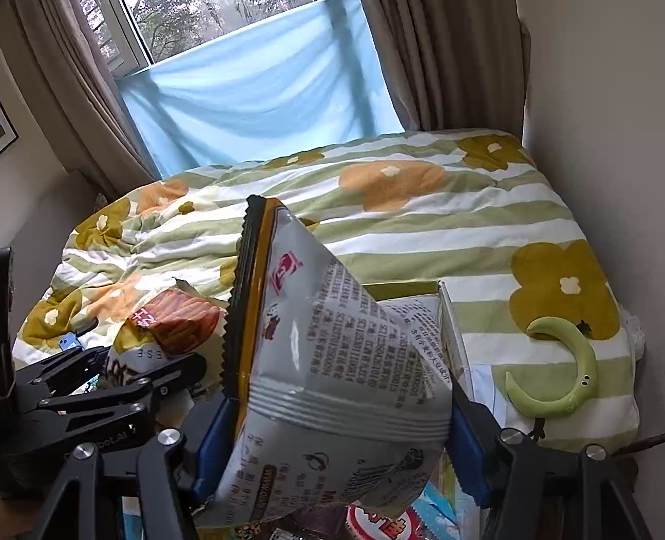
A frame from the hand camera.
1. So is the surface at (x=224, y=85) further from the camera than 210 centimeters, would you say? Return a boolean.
false
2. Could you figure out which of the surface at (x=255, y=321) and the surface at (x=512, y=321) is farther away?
the surface at (x=512, y=321)
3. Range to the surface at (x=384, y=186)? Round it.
79 centimeters
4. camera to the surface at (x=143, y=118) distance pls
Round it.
120 centimeters
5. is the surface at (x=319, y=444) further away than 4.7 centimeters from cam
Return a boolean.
true
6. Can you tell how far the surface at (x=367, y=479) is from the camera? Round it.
8 centimeters
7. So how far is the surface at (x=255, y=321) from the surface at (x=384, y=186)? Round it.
76 centimeters
